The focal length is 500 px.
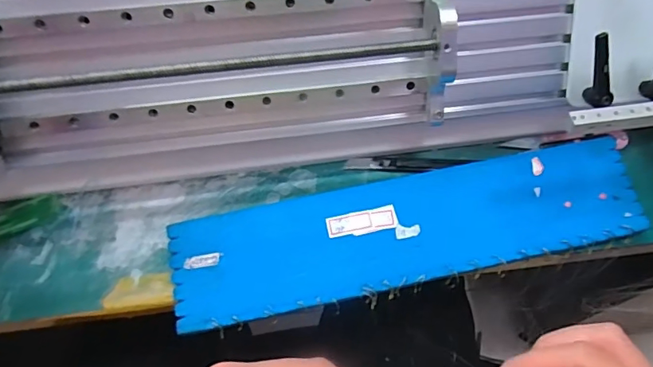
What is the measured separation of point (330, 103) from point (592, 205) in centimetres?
21.4

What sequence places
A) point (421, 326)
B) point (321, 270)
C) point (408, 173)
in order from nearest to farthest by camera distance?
point (321, 270), point (408, 173), point (421, 326)

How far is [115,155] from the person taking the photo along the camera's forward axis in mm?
374

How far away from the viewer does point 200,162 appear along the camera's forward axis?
1.303 ft

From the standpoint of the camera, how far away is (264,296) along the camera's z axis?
1.120 feet

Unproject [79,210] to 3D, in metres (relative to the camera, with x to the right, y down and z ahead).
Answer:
(-0.184, 0.021, 0.393)

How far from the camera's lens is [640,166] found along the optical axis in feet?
1.293

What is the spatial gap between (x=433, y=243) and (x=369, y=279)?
5.5 cm

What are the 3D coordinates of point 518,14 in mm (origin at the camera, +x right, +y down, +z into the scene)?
(143, -125, 364)

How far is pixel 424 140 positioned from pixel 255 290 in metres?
0.174

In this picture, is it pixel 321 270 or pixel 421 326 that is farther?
pixel 421 326

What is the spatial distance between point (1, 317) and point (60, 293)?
0.040 metres

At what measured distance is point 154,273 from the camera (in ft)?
1.200

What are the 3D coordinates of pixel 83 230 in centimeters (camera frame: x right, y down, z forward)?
(-17.8, 3.6, 38.5)

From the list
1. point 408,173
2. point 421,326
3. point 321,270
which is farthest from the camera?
point 421,326

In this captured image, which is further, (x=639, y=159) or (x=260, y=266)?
(x=639, y=159)

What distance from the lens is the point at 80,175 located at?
376 millimetres

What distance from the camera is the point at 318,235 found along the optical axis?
1.185ft

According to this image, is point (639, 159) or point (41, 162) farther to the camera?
point (639, 159)

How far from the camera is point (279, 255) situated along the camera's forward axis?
354 mm

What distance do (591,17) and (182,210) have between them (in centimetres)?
33.4

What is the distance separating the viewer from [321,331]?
22.67 inches
